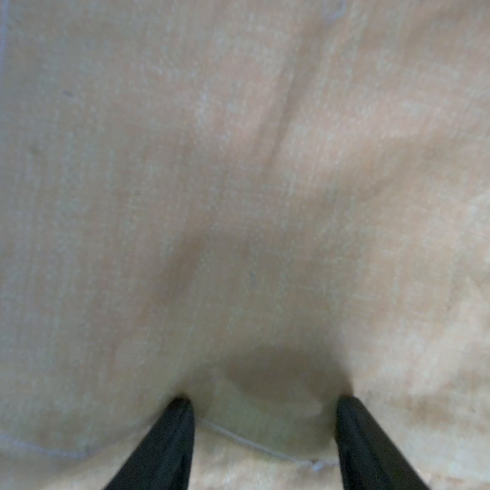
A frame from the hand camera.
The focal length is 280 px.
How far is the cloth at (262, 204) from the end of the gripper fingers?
2.5 inches
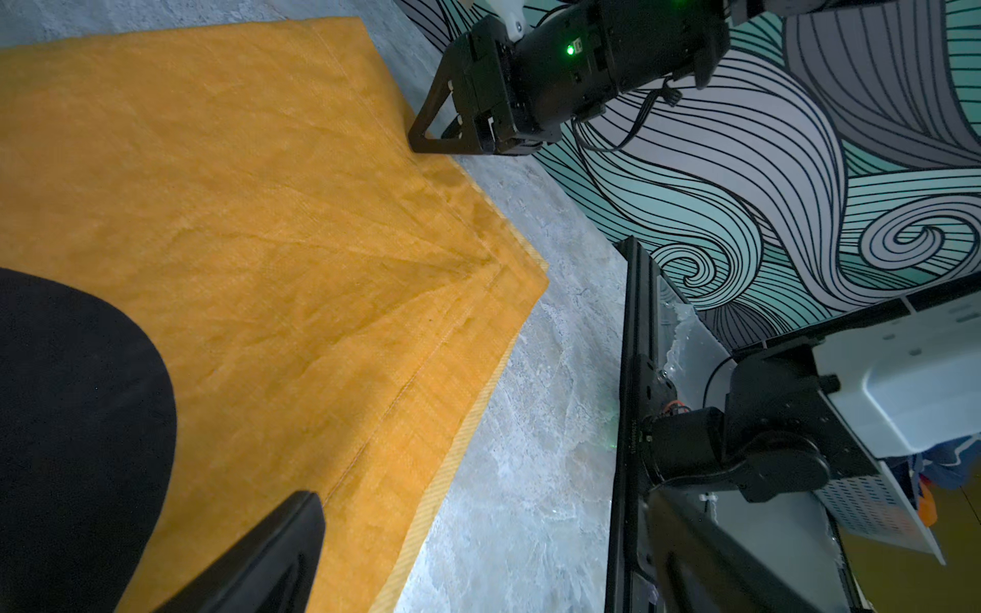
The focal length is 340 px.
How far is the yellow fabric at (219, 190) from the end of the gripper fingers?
8.0 inches
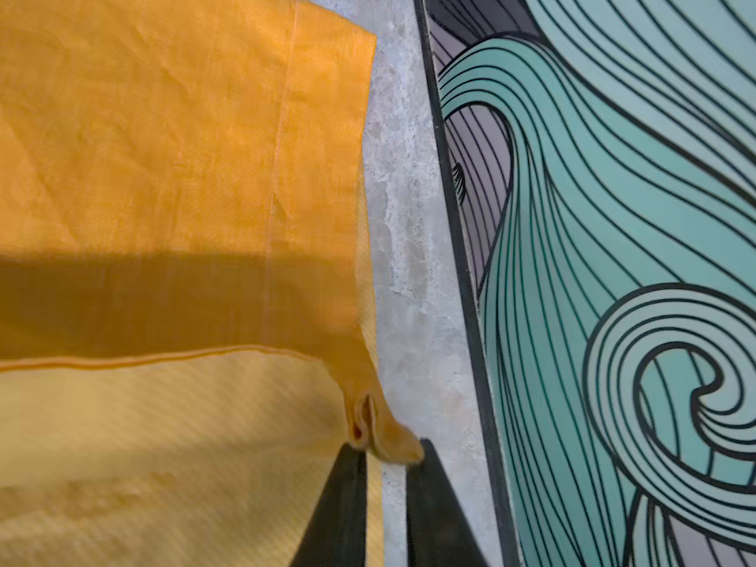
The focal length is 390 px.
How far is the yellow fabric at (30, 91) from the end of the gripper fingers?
6.0 inches
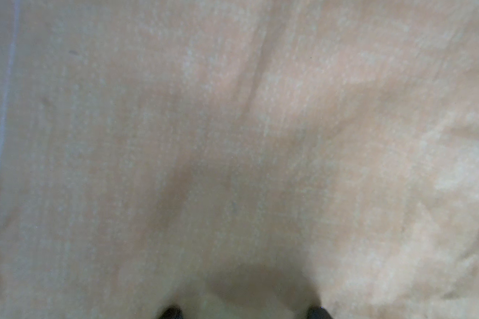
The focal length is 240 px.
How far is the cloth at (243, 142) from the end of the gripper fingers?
2.5 inches
